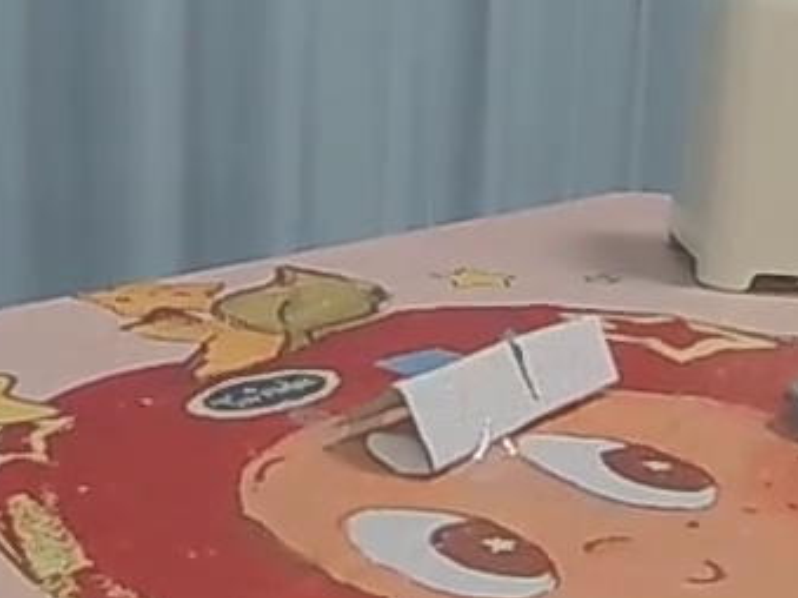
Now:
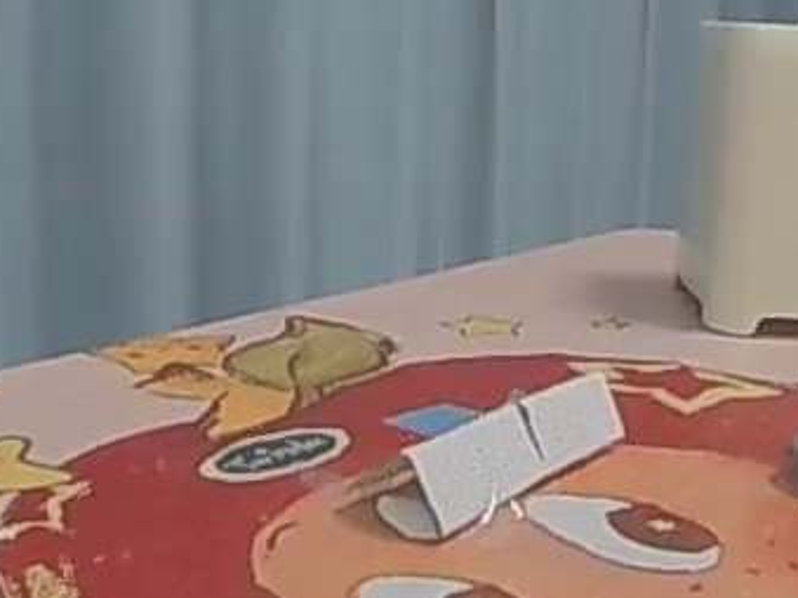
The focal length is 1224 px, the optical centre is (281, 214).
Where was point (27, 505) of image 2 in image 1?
[10, 437]
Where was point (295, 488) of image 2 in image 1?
[284, 425]
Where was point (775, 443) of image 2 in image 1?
[772, 390]
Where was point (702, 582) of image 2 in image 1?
[699, 520]
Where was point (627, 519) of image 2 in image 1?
[621, 458]
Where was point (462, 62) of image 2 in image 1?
[455, 30]
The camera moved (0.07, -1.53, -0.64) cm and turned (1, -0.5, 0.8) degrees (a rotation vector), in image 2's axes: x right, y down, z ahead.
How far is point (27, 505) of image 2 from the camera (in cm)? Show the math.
In image 1: (10, 437)
Lens distortion: small
Without the rotation = (10, 437) rotated by (-1, 0.5, -0.8) degrees = (24, 462)
Parallax in y = 462 - 505 = -43 px
Pixels from centre = 462 - 214 = 248 px
Depth = (focal length * move down - pixels from centre * move ahead) / parallax = (1224 * (-1.53) - 248 * (-0.64)) / (-43) = (-1872.72 - (-158.72)) / (-43) = -1714 / (-43) = 39.9 cm
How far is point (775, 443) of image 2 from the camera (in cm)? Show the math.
In image 1: (772, 390)
Lens distortion: too large to triangulate
Depth ≈ 44.3 cm
